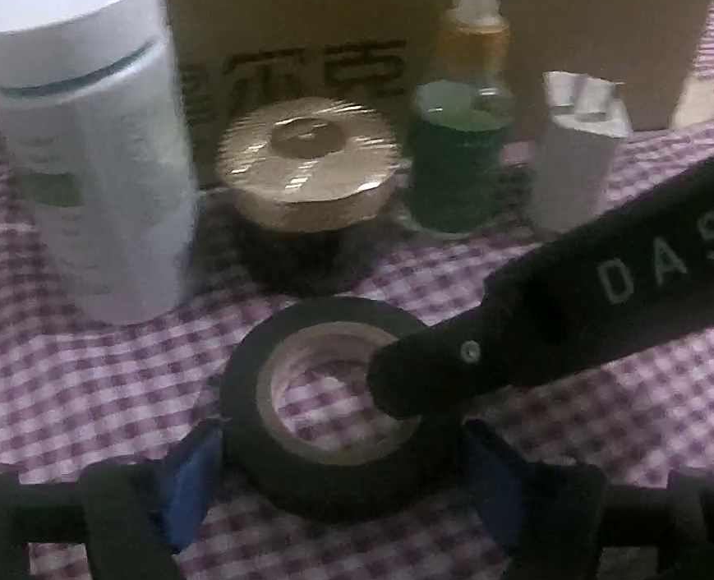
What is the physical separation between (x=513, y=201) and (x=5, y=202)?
222mm

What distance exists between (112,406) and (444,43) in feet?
0.504

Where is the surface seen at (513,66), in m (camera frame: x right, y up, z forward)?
(0.066, 0.094, 0.241)

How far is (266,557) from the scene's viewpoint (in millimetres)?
149

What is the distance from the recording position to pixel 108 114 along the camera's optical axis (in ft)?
0.485

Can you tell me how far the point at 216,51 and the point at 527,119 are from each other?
0.466 feet

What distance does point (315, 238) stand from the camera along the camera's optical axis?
19.5 centimetres

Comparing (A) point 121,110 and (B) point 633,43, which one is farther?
(B) point 633,43

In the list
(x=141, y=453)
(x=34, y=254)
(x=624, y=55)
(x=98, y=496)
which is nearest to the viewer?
(x=98, y=496)

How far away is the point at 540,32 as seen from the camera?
0.231 meters

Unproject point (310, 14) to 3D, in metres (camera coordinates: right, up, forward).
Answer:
(-0.016, 0.098, 0.203)

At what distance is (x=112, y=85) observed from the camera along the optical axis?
143 millimetres

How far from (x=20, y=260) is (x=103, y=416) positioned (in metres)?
0.087

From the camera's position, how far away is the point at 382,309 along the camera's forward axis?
0.551ft

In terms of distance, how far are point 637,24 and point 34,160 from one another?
24.8 centimetres

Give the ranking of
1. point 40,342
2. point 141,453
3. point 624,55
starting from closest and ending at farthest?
1. point 141,453
2. point 40,342
3. point 624,55

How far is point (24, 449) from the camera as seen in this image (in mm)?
166

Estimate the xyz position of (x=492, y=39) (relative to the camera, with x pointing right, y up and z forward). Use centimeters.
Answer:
(4.2, 7.7, 17.6)

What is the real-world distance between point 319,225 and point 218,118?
7.1 cm

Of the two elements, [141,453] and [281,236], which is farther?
[281,236]

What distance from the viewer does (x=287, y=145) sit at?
0.195m

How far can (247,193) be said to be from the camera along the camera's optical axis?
183 millimetres

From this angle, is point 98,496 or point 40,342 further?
point 40,342
